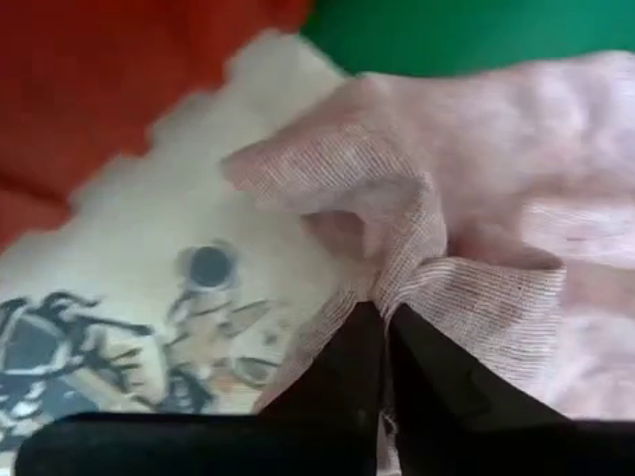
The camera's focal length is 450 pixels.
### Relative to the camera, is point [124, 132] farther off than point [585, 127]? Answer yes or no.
no

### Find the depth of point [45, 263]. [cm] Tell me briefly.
Looks like 15.4 centimeters.

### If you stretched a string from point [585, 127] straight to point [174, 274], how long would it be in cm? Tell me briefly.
Close to 15.2 centimeters.

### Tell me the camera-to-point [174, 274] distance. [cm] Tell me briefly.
Approximately 15.7 centimeters.

